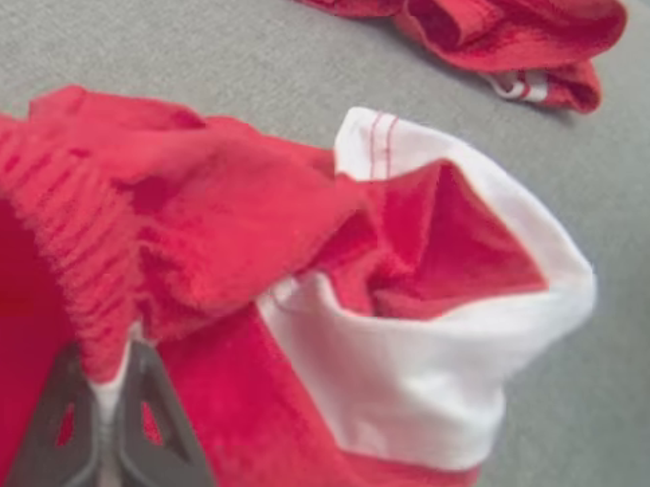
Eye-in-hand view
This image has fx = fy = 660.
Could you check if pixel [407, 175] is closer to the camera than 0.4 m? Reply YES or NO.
YES.
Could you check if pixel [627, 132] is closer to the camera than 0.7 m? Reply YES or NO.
YES.
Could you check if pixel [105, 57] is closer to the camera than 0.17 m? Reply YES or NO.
NO.
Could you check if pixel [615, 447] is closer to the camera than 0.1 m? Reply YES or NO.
NO.
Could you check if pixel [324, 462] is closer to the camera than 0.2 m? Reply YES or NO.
YES.
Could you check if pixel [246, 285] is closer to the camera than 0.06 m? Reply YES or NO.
NO.
